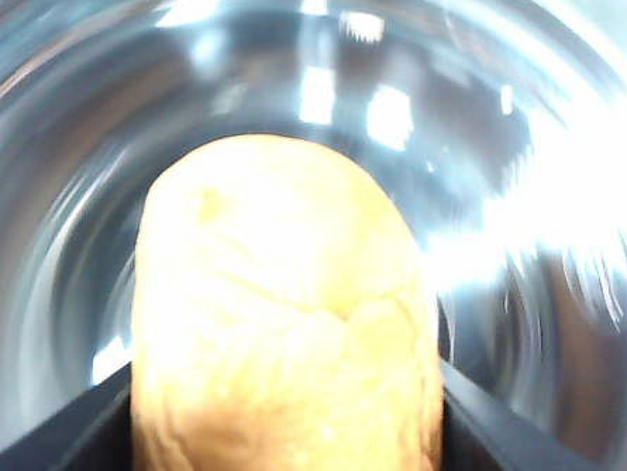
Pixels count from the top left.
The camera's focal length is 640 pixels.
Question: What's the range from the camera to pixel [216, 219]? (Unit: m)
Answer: around 0.103 meters

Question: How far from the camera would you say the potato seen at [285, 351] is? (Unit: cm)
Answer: around 9.3 centimeters

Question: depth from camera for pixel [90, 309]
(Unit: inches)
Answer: around 8.8 inches

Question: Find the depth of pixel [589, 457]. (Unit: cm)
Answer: around 18.1 centimeters

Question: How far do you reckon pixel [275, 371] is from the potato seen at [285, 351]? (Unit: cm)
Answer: around 0.3 centimeters

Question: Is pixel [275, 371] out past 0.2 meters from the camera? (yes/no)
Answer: no

